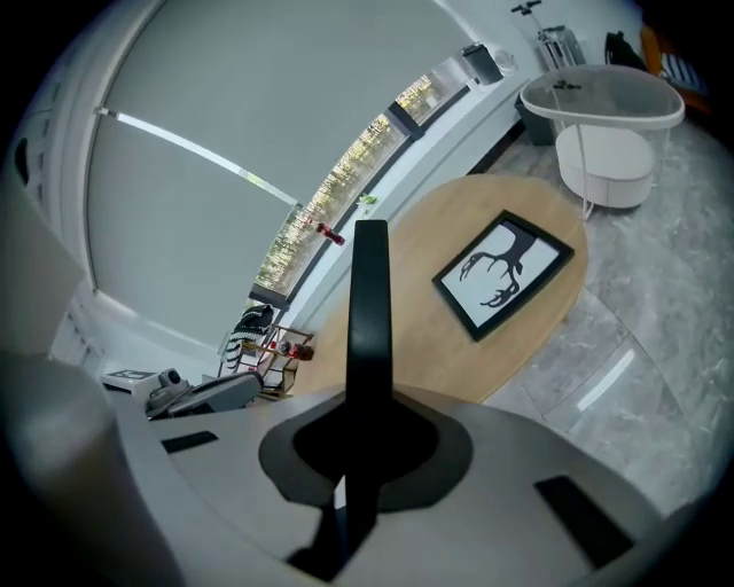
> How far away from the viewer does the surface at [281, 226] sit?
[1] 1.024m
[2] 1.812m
[1]
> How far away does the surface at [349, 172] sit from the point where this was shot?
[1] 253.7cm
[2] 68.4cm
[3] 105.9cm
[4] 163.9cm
[3]
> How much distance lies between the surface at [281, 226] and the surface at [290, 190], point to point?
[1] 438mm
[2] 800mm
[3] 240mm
[3]
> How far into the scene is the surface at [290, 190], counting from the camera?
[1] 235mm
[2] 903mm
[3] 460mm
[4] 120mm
[2]
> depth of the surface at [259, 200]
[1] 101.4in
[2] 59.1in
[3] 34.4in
[3]
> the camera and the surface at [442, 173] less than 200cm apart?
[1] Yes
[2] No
[1]
